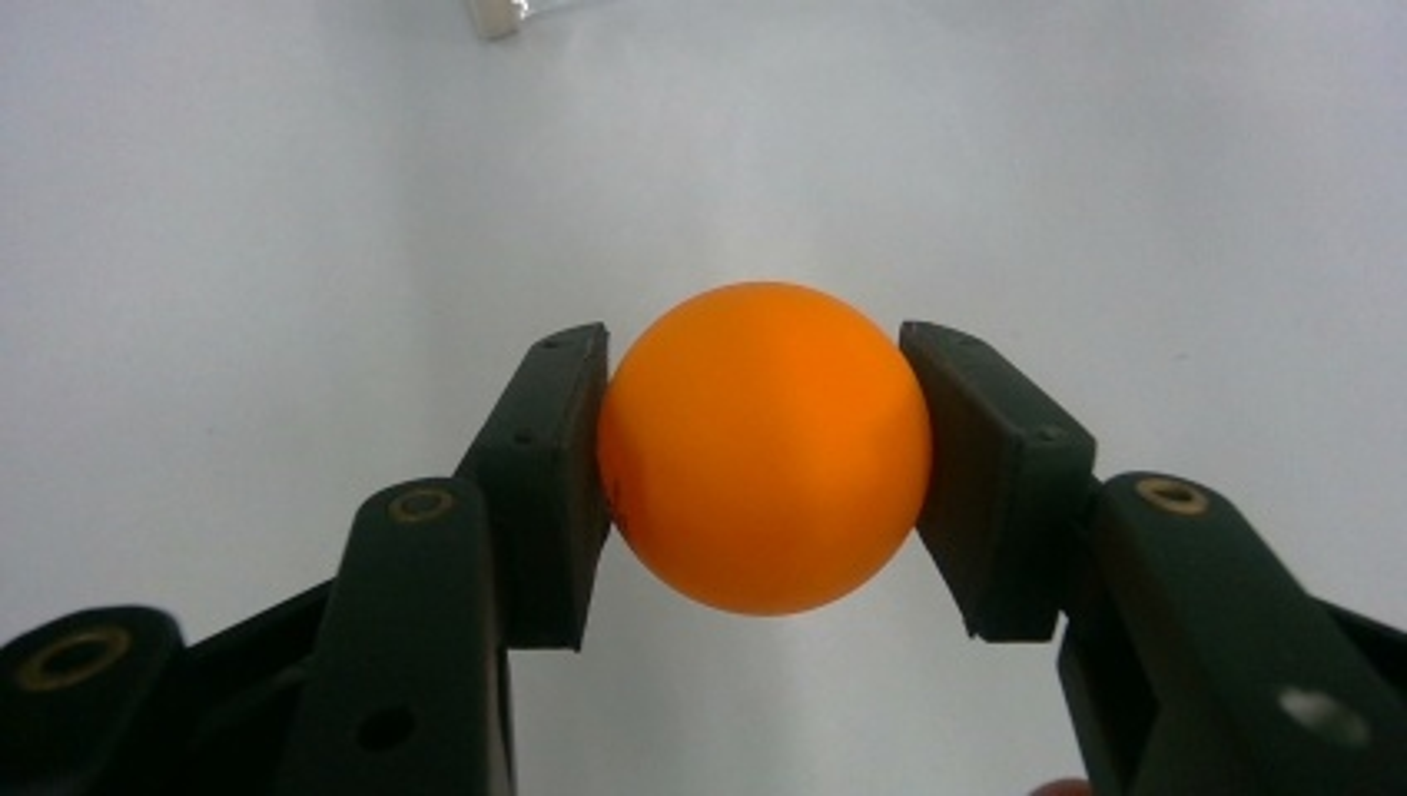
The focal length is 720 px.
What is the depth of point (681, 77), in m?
0.197
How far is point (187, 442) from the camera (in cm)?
19.1
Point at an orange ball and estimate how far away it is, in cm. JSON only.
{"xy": [764, 442], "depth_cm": 7.7}
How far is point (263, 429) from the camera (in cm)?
19.1
